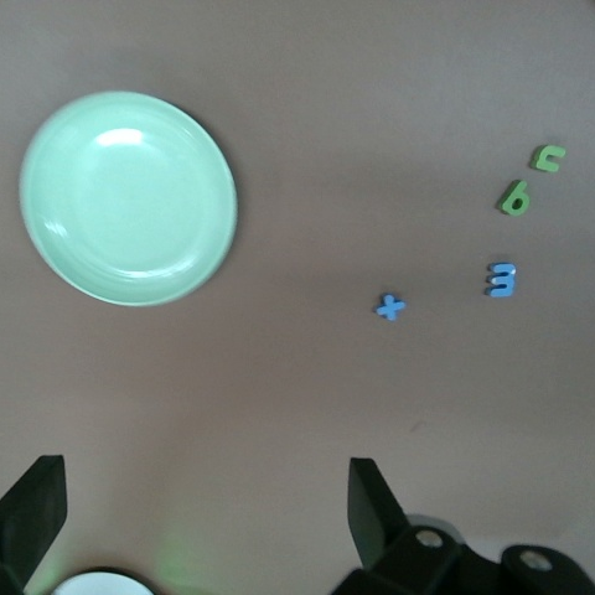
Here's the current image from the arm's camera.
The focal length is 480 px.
The end effector reaches the green plate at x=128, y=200 with its fingertips after moving 10 centimetres left, 14 centimetres up and 32 centimetres forward.
